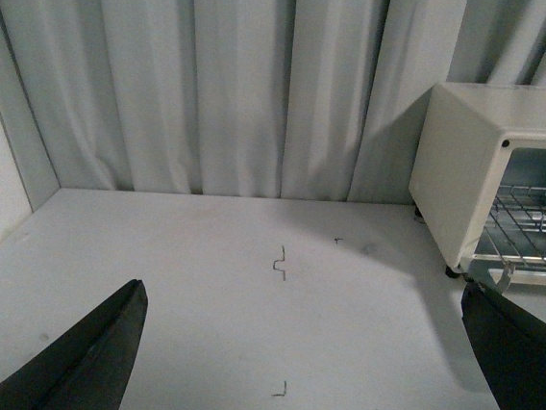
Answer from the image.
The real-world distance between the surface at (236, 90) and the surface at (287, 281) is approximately 273 mm.
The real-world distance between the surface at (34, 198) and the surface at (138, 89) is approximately 249 mm.
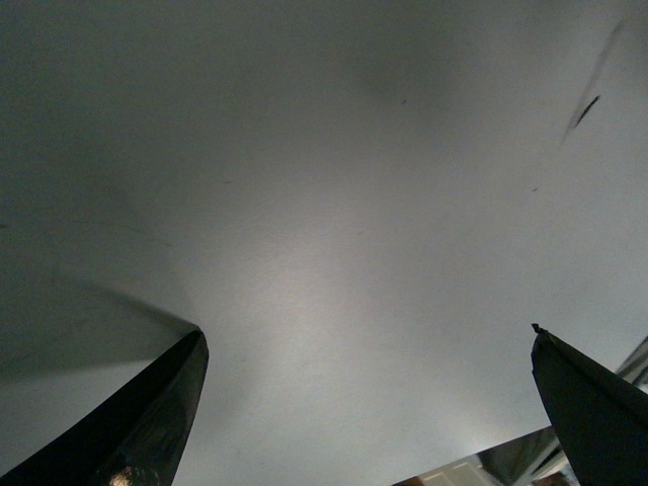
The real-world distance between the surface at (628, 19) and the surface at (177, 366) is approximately 178 mm.
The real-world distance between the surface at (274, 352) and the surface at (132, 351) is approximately 42 mm.
